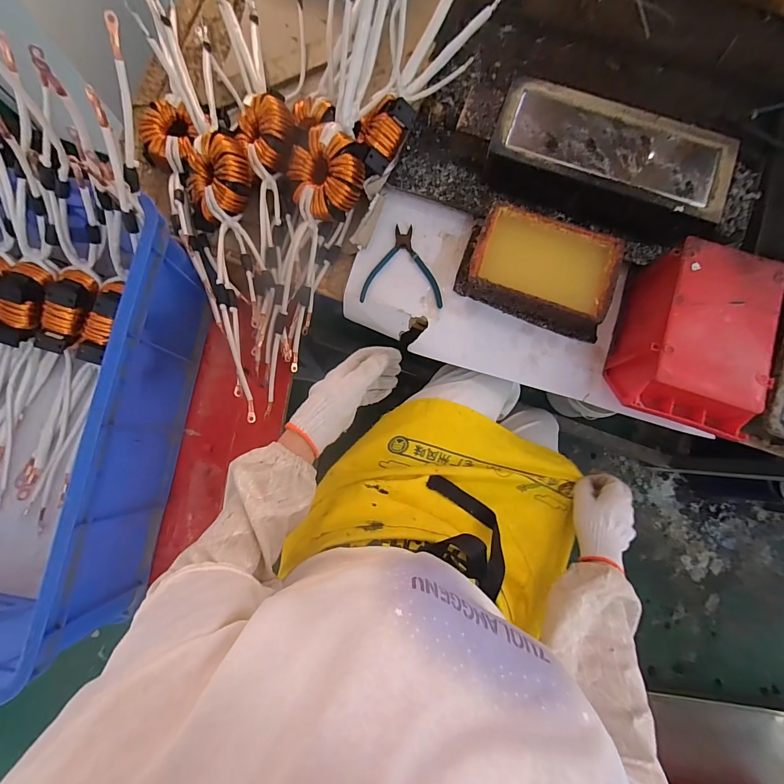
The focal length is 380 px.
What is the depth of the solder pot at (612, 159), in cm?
58.9
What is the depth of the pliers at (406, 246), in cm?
60.2
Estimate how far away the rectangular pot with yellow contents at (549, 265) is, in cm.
57.0
